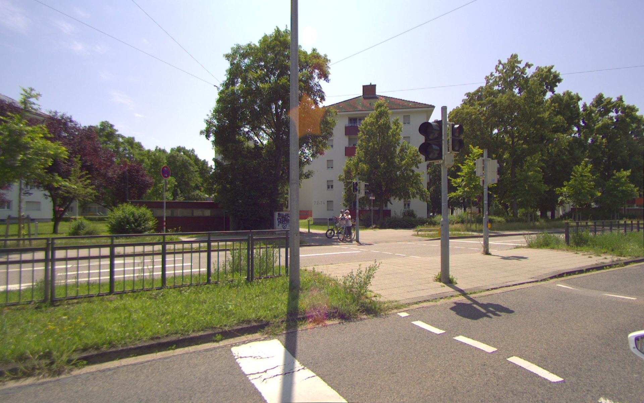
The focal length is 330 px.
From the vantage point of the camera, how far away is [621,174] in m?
43.5

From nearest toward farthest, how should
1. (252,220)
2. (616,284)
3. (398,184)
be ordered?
1. (616,284)
2. (252,220)
3. (398,184)

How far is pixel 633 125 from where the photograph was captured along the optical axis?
154 feet

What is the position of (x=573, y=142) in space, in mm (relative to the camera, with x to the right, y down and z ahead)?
(31505, -7493, 41723)

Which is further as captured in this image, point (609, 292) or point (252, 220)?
point (252, 220)

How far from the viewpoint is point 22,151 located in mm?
12395

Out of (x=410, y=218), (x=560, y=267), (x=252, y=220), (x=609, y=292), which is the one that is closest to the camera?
(x=609, y=292)

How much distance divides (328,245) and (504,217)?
1087 inches

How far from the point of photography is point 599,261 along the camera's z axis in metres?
8.57

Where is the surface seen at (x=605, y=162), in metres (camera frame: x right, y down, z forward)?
(39.81, -5.71, 46.77)

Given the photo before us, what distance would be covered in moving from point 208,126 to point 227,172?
125 inches

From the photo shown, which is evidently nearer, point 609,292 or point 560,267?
point 609,292

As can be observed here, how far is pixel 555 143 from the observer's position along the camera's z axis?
35117mm

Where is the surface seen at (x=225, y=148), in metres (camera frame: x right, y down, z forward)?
(-6.87, -3.73, 23.05)

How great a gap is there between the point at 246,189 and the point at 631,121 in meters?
58.4

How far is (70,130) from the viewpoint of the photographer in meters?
28.9

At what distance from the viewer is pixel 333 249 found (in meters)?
12.0

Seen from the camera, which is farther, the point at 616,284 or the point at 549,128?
the point at 549,128

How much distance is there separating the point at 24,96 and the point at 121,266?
31.0 feet

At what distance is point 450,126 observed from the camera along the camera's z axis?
655cm

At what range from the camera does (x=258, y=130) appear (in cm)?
2840

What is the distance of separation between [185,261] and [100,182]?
24.7 metres

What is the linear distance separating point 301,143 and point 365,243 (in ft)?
32.3
